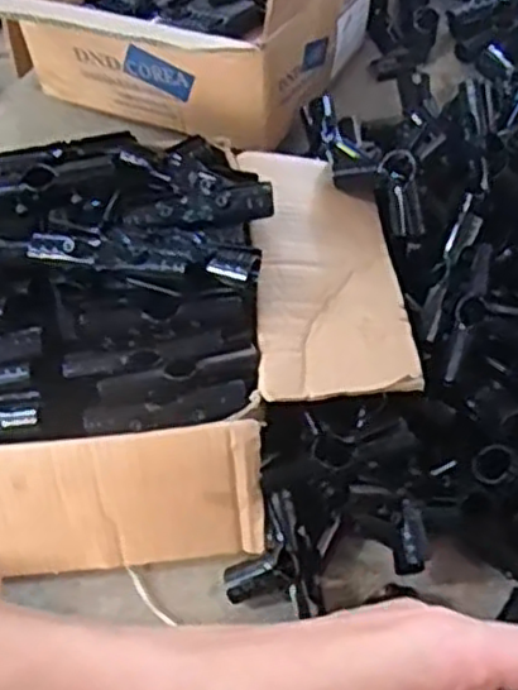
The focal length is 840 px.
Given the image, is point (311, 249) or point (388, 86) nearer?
point (311, 249)

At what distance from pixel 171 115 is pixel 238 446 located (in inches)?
17.73

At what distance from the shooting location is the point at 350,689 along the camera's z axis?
0.824 feet

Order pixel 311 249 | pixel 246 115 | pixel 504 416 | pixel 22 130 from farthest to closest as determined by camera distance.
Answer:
pixel 22 130 > pixel 246 115 > pixel 311 249 > pixel 504 416

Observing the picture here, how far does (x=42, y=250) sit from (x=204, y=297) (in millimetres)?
134

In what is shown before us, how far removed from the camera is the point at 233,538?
2.377 ft

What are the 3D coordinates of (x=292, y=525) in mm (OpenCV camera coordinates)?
(29, 152, 713)

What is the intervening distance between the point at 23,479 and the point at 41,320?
0.422 feet

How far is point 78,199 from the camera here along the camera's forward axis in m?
0.754

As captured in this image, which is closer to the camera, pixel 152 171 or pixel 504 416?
pixel 504 416

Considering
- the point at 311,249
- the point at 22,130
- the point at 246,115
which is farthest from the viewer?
the point at 22,130

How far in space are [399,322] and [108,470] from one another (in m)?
0.278

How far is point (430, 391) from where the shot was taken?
2.497ft

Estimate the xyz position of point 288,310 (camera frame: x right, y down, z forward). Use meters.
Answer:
(0.026, -0.030, 0.722)

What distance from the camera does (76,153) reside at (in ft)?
2.530

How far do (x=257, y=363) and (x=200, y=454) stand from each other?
0.286 ft

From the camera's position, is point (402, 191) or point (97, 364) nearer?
point (97, 364)

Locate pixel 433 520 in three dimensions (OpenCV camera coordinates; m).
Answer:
(0.147, 0.146, 0.701)

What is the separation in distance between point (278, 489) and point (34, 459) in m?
0.201

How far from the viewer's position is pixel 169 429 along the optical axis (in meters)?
0.681

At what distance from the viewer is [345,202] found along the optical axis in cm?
80.2

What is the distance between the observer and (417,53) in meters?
1.059

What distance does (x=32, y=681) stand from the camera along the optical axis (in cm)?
24.8
